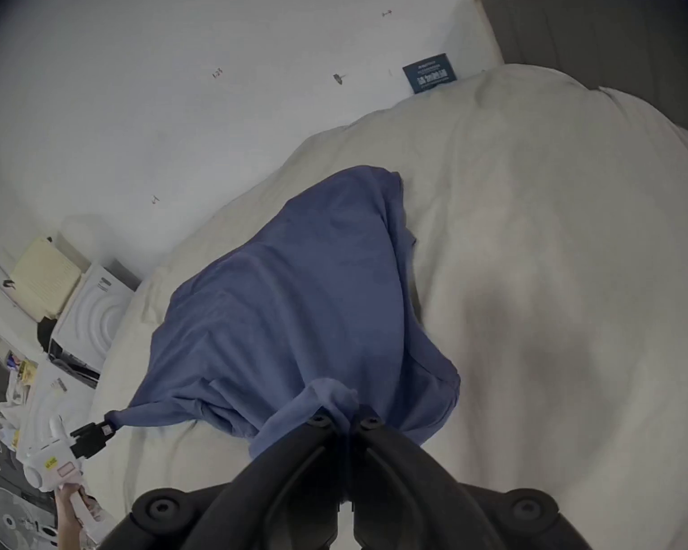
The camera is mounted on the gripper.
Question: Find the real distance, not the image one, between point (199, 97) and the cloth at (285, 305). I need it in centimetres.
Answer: 99.3

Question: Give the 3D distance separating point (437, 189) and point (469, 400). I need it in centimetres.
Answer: 25.9

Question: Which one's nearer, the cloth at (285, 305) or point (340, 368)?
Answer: point (340, 368)

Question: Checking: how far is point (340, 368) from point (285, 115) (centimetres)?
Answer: 94.8

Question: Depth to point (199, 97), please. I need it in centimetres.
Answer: 72.0

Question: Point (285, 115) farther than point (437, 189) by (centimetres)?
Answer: 51.0

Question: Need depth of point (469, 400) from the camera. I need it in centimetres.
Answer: 15.7

